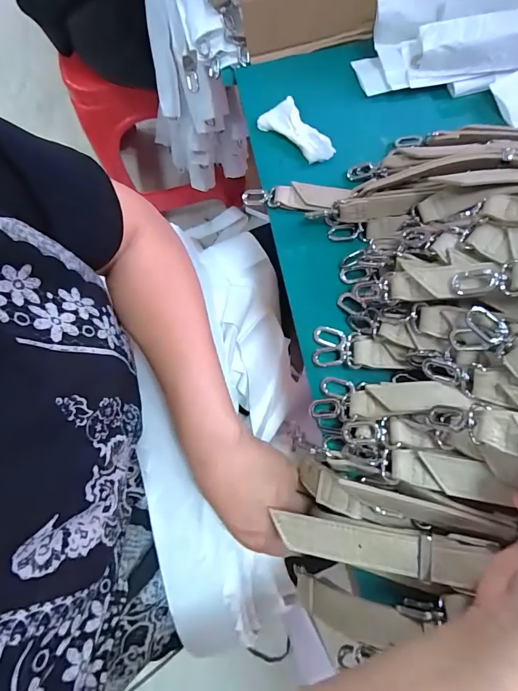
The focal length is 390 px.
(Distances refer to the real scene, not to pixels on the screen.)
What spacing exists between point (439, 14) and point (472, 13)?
1.38 inches

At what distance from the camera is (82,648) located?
27.5 cm

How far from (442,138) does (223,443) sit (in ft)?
1.194

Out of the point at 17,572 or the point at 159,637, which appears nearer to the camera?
the point at 17,572

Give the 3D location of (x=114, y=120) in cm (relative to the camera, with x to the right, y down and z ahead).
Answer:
(-34.3, -54.3, 87.1)

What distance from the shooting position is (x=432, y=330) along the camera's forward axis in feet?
0.946

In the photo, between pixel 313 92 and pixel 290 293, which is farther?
pixel 313 92

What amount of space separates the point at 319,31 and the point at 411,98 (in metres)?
0.179

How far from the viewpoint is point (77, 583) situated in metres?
0.230

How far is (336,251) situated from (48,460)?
283 mm

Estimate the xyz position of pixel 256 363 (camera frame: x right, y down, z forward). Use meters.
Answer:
(0.000, 0.014, 0.480)

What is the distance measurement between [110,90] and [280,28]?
1.709 ft

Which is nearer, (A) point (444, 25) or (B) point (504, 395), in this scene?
(B) point (504, 395)

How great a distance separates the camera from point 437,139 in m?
0.363

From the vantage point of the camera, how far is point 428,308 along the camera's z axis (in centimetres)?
28.7

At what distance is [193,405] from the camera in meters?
0.351

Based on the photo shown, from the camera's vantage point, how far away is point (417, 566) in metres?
0.283

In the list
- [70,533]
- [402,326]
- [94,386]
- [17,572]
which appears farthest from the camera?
[402,326]

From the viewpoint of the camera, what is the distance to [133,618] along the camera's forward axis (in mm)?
393

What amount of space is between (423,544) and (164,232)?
1.013 feet

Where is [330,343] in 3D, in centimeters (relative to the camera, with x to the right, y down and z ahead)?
(6.5, -0.7, 35.1)

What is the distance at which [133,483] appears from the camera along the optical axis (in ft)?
1.218

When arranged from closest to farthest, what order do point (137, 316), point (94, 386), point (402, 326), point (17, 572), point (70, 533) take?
point (17, 572), point (70, 533), point (94, 386), point (402, 326), point (137, 316)
